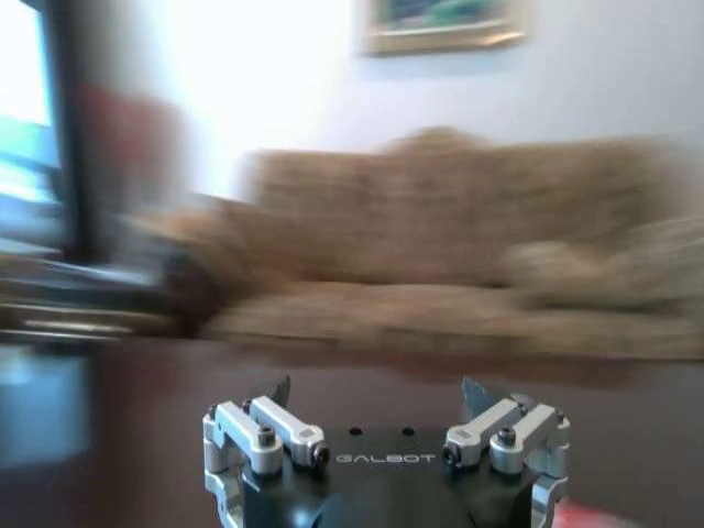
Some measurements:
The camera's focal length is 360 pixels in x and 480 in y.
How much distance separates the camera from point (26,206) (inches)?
81.3 inches.
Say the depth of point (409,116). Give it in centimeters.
204.6 centimeters.
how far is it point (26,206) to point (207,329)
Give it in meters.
1.595 meters.
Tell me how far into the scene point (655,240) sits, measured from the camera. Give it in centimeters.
143.8 centimeters.
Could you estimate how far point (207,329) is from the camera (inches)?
52.9 inches.
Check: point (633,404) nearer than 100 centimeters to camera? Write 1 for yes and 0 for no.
1
